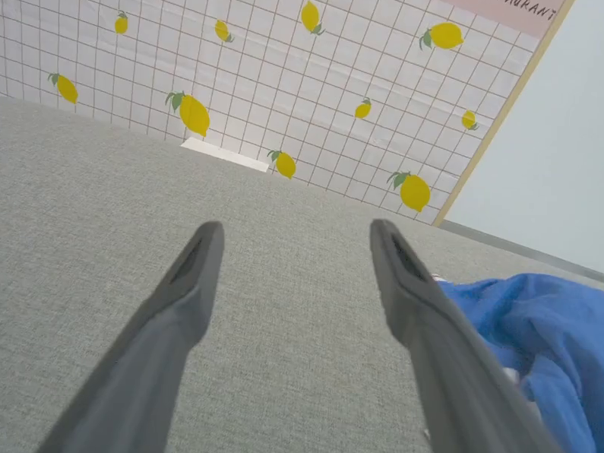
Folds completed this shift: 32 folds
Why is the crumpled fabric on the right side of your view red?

The crumpled fabric on the right is actually blue, not red.

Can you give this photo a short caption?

A gripper reaches over a bare grey surface beside a crumpled blue cloth, with a lemon-print panel behind.

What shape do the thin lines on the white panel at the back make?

The thin lines cross to form a grid of small squares.

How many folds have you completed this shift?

I have completed 32 folds this shift.

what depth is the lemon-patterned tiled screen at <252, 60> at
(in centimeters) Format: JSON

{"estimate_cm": 80.5}

